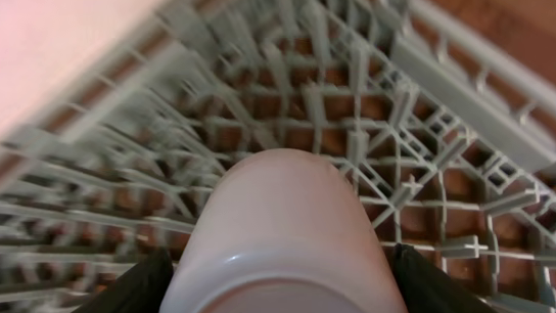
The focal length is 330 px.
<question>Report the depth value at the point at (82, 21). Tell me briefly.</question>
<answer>Depth: 39.1 centimeters.</answer>
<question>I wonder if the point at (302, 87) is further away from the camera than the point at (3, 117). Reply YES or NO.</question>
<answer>NO</answer>
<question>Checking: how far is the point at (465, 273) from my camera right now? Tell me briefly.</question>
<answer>That's 27.7 centimeters.</answer>
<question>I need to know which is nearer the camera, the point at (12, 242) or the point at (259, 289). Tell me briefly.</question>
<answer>The point at (259, 289) is closer to the camera.</answer>
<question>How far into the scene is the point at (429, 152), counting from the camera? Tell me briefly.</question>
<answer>Maybe 30.2 centimeters.</answer>
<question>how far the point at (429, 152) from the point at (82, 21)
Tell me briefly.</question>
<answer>~41.4 centimeters</answer>
